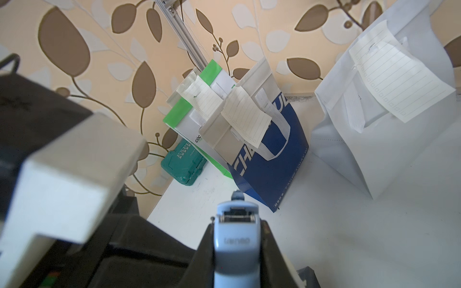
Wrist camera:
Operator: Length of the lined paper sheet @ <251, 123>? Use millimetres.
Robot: 100 millimeters
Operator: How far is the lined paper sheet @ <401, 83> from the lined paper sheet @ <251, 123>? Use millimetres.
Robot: 233 millimeters
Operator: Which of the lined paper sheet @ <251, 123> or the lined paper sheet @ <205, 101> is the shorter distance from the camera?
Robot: the lined paper sheet @ <251, 123>
